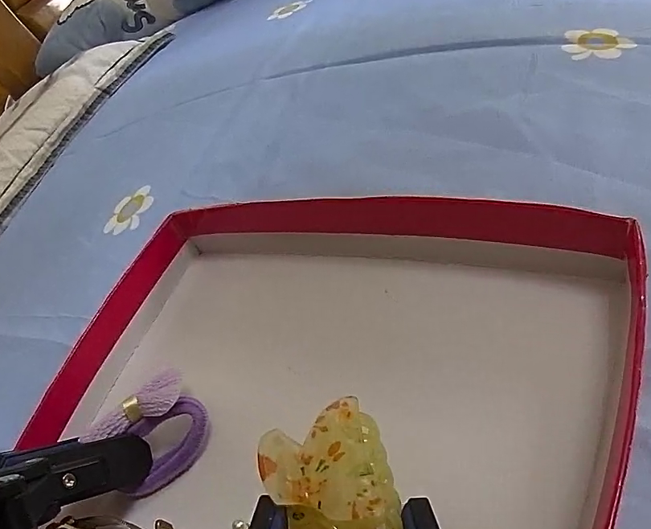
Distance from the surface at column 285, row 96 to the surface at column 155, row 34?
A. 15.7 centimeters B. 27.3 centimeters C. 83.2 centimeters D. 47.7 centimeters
D. 47.7 centimeters
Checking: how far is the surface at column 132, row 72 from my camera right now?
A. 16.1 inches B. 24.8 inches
B. 24.8 inches
